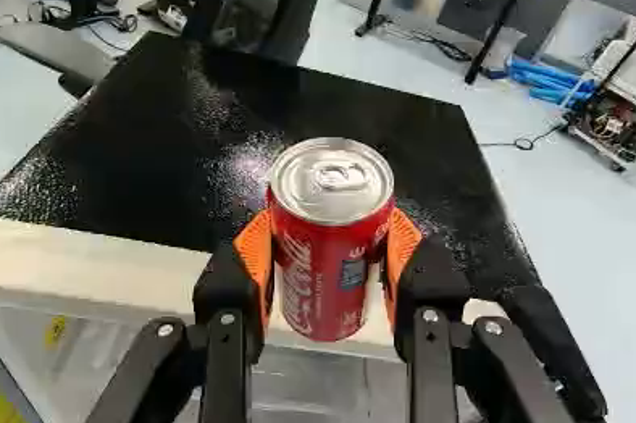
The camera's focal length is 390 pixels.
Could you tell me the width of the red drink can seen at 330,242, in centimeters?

4.7

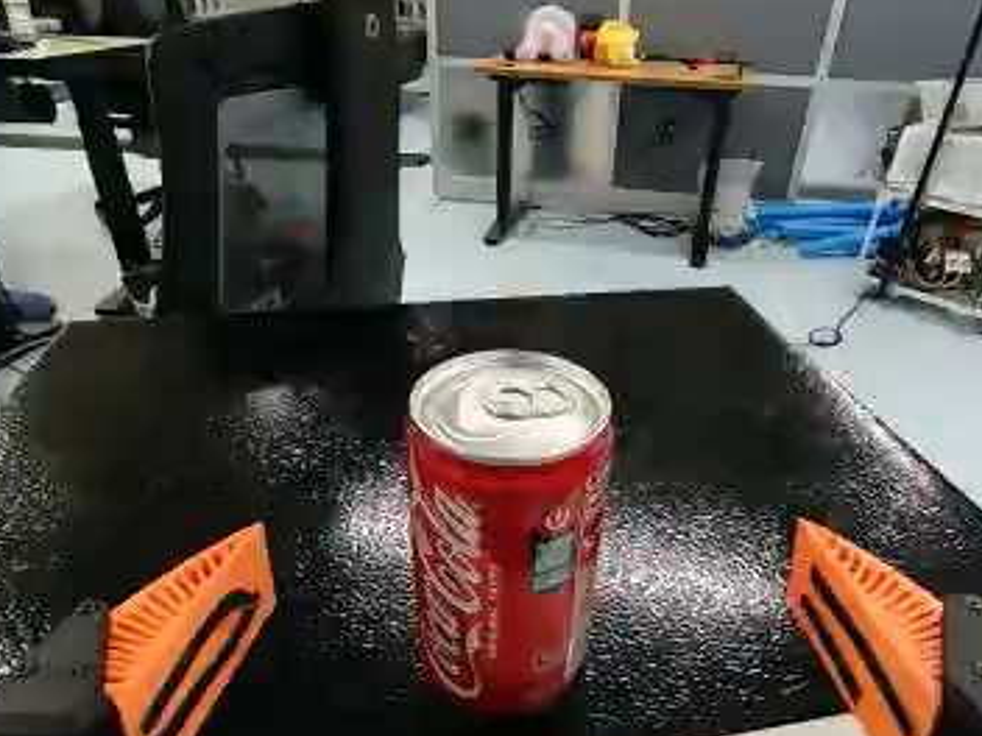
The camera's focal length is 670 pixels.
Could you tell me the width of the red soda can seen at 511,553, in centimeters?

5.4

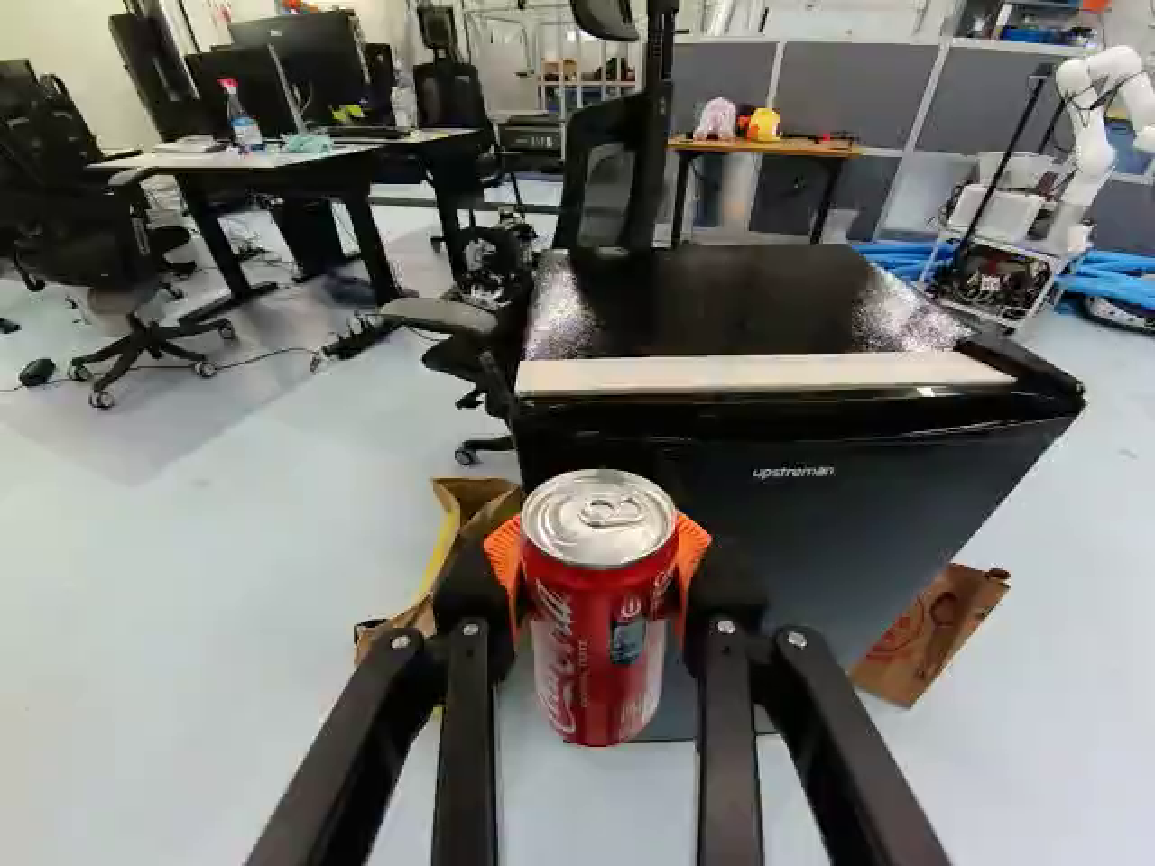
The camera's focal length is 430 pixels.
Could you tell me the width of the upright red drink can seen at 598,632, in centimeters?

4.5

